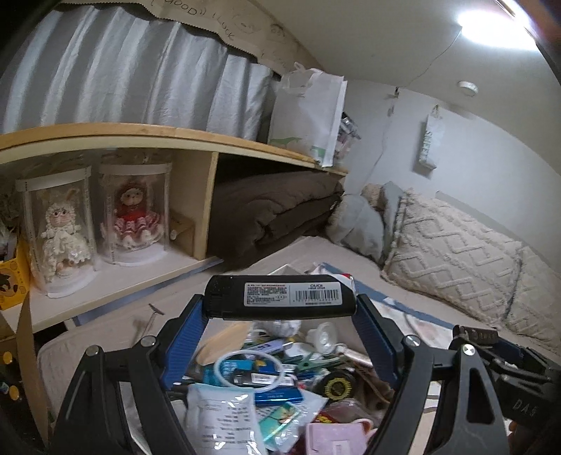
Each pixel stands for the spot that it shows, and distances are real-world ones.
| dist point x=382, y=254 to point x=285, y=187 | 51.6 cm |
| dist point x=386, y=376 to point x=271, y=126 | 95.1 cm |
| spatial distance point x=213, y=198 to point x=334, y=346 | 41.5 cm |
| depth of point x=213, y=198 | 50.1 cm |
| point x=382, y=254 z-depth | 81.2 cm |
